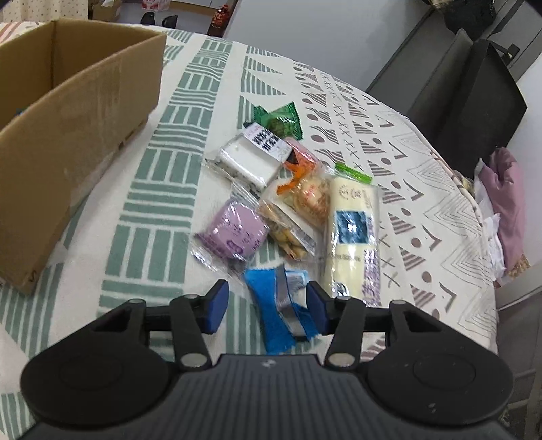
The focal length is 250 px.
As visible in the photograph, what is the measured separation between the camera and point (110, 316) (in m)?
0.075

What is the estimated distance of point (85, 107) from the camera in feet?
0.331

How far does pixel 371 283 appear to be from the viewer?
0.173m

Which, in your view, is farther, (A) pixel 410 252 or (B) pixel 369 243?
(A) pixel 410 252

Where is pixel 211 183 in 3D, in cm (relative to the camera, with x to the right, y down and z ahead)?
(-4.7, -3.6, 20.7)

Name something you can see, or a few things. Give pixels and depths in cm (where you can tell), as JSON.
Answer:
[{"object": "purple pack", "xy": [230, 233], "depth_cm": 16.3}, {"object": "long cream pack", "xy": [351, 237], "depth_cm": 18.6}, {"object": "dark chair", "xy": [474, 102]}, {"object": "white pack", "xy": [250, 158], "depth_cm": 21.4}, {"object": "patterned tablecloth", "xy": [152, 203], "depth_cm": 17.6}, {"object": "green pack", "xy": [280, 118], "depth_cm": 25.7}]

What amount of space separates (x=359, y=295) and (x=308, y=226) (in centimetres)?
8.0

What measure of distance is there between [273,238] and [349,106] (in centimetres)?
33.6

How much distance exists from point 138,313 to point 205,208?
0.121 meters

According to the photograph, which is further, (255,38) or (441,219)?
(255,38)

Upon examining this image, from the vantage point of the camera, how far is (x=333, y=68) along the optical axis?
1267mm

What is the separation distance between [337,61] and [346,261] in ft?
4.884

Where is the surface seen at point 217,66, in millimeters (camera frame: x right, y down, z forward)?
(-78, -247, 330)

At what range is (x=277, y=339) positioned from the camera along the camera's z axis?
14.9cm

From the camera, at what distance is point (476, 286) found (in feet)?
0.876

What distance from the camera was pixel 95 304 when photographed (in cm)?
12.2

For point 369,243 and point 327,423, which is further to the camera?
point 369,243

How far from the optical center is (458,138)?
47.5 cm
